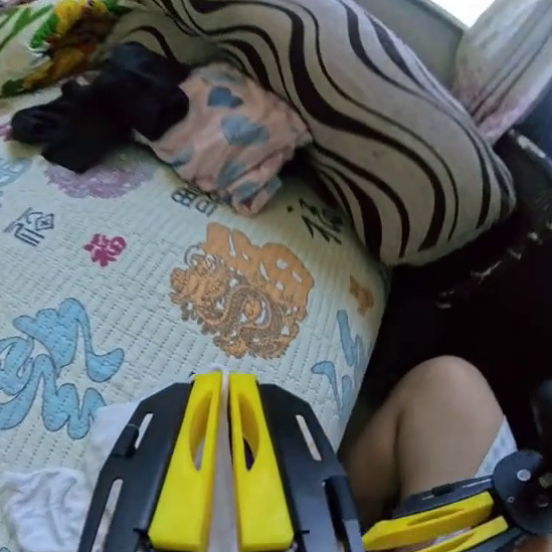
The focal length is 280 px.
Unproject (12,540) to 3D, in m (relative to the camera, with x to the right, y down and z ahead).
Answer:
(-0.270, 0.248, 0.111)

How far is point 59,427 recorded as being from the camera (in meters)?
0.21

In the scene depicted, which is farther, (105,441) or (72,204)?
(72,204)

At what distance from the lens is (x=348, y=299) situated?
502mm

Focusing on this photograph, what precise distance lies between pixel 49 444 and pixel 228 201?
1.562 ft

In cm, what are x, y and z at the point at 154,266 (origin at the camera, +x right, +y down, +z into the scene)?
(-16.7, -1.9, 37.8)

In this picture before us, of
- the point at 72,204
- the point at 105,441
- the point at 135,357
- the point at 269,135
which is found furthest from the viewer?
the point at 269,135

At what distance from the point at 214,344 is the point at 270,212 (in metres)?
0.30

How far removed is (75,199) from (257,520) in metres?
0.51

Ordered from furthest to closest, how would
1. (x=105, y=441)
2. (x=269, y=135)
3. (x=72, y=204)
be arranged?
(x=269, y=135) > (x=72, y=204) > (x=105, y=441)

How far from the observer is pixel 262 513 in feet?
0.17

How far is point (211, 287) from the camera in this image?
1.302 ft

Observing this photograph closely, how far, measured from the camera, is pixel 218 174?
0.51m

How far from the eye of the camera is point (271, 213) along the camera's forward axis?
1.821 feet

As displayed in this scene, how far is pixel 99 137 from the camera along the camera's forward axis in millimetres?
475

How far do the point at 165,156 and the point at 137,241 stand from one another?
0.22 meters

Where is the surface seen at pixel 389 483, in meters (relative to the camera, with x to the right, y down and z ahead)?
(0.155, 0.239, 0.274)

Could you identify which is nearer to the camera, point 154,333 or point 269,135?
point 154,333

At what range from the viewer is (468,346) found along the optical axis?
1.826 ft

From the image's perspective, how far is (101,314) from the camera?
12.18 inches

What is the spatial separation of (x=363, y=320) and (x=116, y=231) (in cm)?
42.9

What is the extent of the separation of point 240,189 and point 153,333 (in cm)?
30.5

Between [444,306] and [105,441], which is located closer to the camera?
[105,441]
